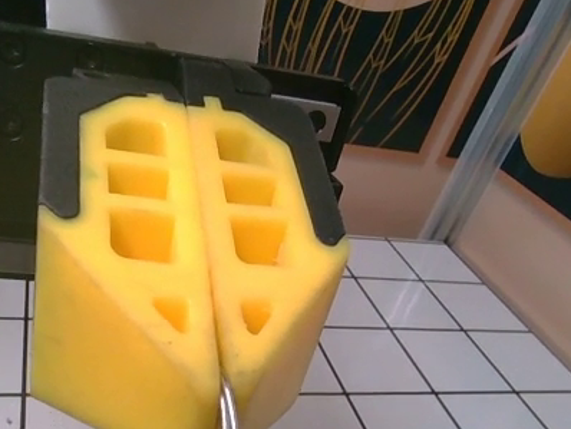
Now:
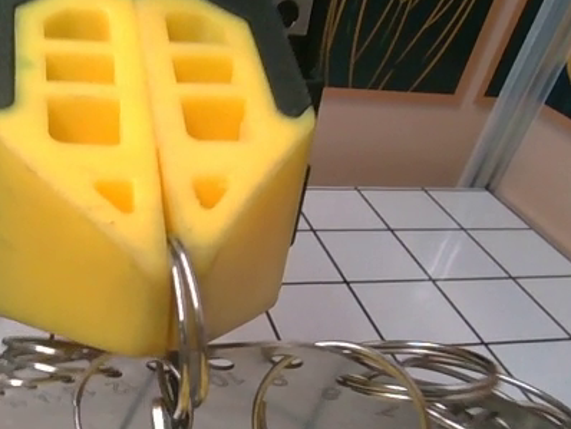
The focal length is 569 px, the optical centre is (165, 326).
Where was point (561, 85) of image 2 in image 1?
[515, 153]
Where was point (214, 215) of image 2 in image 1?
moved
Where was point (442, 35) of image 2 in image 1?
[409, 98]
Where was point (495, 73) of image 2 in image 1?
[456, 137]
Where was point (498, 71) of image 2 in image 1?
[459, 134]
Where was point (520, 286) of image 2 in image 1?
[470, 338]
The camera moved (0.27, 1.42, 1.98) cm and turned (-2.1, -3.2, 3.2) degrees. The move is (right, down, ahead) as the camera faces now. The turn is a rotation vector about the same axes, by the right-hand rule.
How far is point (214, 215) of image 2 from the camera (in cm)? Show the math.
Same point in image 1: it moved, so can't triangulate
Depth: about 7.0 cm
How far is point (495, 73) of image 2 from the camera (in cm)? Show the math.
Same point in image 1: (456, 137)
Lens distortion: small
Corrected for the turn = (456, 137) rotated by (2.1, 3.2, -3.2) degrees = (489, 90)
Disparity in y = 90 - 73 = 17 px
Pixels from centre = 90 - 326 = -236 px
Depth = (focal length * move down - pixels from centre * move ahead) / disparity = (569 * 1.42 - (-236) * 1.98) / 17 = (807.98 - (-467.28)) / 17 = 1275.26 / 17 = 75.0 cm
